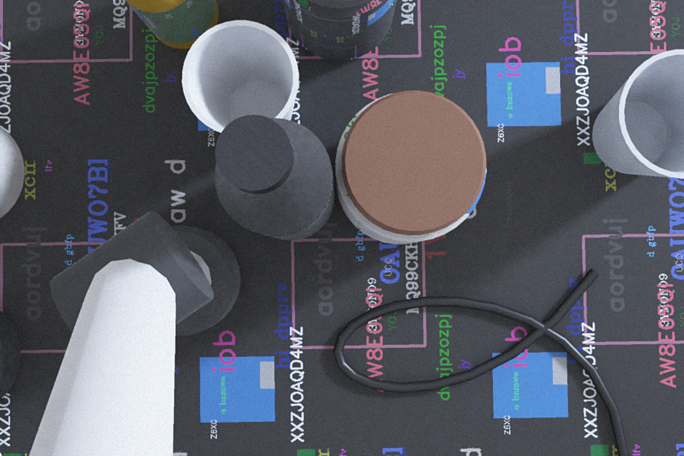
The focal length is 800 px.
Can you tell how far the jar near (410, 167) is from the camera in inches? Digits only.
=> 16.8
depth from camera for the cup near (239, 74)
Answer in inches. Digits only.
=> 20.6
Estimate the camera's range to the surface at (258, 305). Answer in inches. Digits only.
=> 21.3
